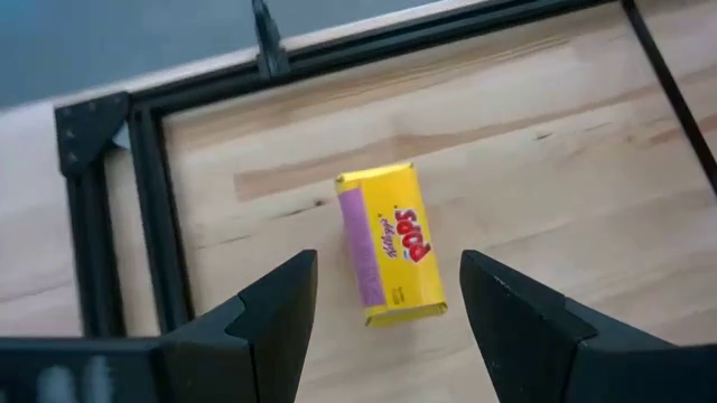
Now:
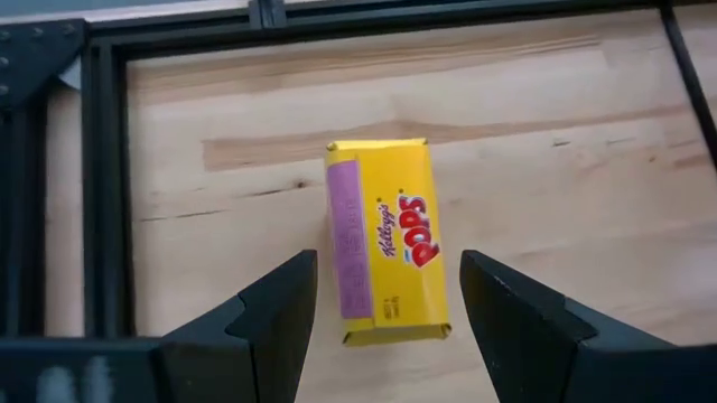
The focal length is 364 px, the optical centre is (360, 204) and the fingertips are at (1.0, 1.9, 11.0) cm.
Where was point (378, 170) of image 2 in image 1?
[376, 193]
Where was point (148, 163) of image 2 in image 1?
[191, 202]
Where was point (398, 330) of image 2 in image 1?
[405, 311]
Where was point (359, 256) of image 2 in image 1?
[369, 260]
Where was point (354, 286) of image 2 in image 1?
[369, 282]
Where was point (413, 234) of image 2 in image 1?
[409, 238]
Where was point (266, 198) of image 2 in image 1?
[291, 218]
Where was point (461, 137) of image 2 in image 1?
[452, 143]
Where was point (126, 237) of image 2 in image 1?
[182, 266]
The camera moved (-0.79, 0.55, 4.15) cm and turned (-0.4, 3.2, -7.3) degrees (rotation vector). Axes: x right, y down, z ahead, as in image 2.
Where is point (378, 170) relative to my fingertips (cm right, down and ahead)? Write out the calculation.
Match in image 1: (376, 193)
Lens distortion: small
With the camera's turn undone = (376, 193) rotated by (0.4, -3.2, 7.3) degrees = (357, 191)
Parallax in x = 357 - 378 = -21 px
Pixels from centre = 357 - 360 = -3 px
Depth = (focal length × move right - pixels from centre × move ahead) / parallax = (364 × (-0.79) - (-3) × 4.15) / (-21) = (-287.56 - (-12.45)) / (-21) = -275.11 / (-21) = 13.1 cm
Right of the camera = (x - centre x) × depth / focal length = (378 - 360) × 13.1 / 364 = 0.6 cm
Down from the camera = (y - centre y) × depth / focal length = (170 - 204) × 13.1 / 364 = -1.2 cm
Offset = (right, down, depth) - fingertips = (0.6, -1.2, 13.1) - (1.0, 1.9, 11.0) = (-0.4, -3.1, 2.1) cm
Would closing now pinch that exact spot? no
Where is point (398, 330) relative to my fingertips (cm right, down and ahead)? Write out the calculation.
Match in image 1: (405, 311)
Lens distortion: small
With the camera's turn undone = (405, 311) rotated by (0.4, -3.2, 7.3) degrees = (371, 311)
Parallax in x = 371 - 398 = -27 px
Pixels from centre = 371 - 360 = 11 px
Depth = (focal length × move right - pixels from centre × move ahead) / parallax = (364 × (-0.79) - 11 × 4.15) / (-27) = (-287.56 - 45.65) / (-27) = -333.21 / (-27) = 12.3 cm
Right of the camera = (x - centre x) × depth / focal length = (398 - 360) × 12.3 / 364 = 1.3 cm
Down from the camera = (y - centre y) × depth / focal length = (330 - 204) × 12.3 / 364 = 4.3 cm
Offset = (right, down, depth) - fingertips = (1.3, 4.3, 12.3) - (1.0, 1.9, 11.0) = (0.3, 2.4, 1.3) cm
Would closing now pinch that exact spot? no
